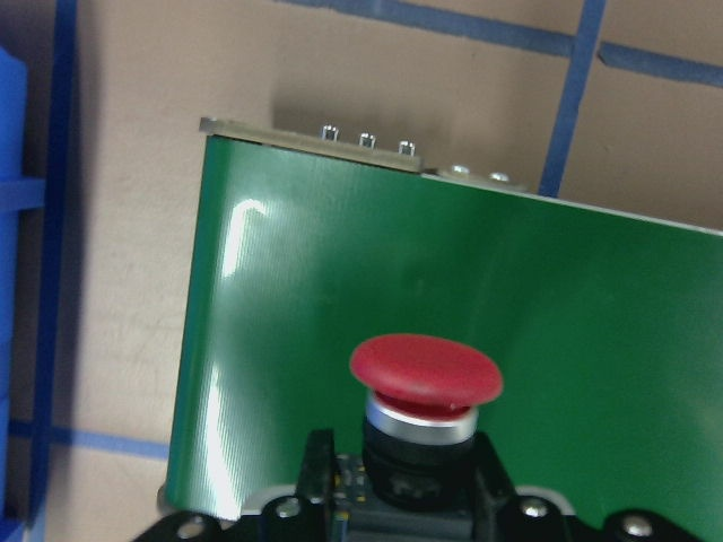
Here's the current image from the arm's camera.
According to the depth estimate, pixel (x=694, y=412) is 0.208 m from the camera.
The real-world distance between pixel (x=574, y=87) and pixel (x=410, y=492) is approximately 0.207 m.
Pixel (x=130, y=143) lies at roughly 0.255 m from the camera.
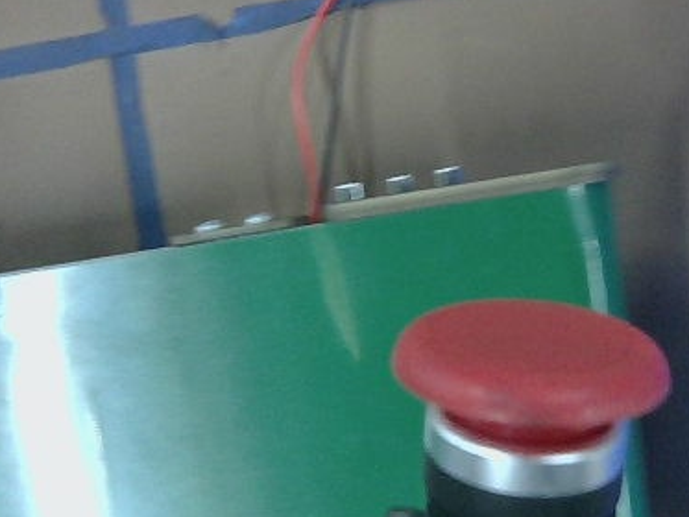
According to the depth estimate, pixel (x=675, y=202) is 0.298 m from the camera.
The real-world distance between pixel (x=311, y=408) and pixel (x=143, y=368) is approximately 0.050 m.
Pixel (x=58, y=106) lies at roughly 0.323 m from the camera.
